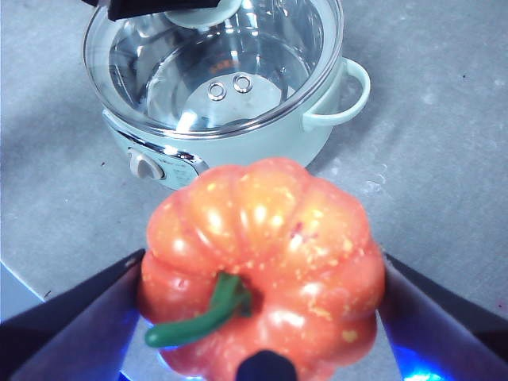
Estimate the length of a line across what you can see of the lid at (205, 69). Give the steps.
Actual size ~ 22.3 cm
Opposite edges: (91, 76), (332, 63)
Size in pixels = sqrt((332 - 91)**2 + (76 - 63)**2) = 241 px
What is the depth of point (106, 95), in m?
0.33
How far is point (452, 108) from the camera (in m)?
0.44
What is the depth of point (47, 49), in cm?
54.7
